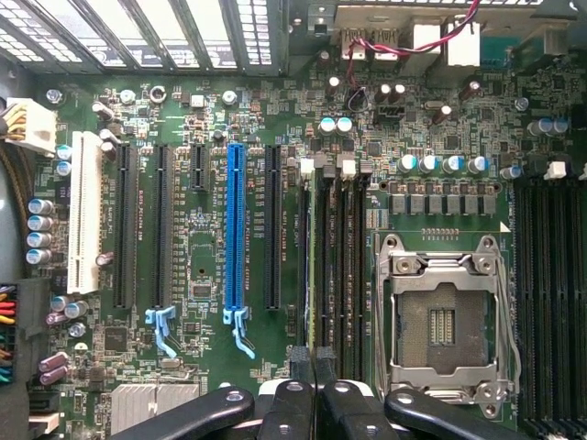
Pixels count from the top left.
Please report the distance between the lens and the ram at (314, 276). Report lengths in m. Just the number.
0.204
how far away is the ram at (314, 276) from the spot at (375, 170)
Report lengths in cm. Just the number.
7.1
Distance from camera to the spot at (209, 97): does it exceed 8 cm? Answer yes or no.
yes
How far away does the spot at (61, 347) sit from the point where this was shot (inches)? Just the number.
7.9
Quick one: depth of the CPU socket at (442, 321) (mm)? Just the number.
204
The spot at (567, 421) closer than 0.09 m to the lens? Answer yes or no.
no
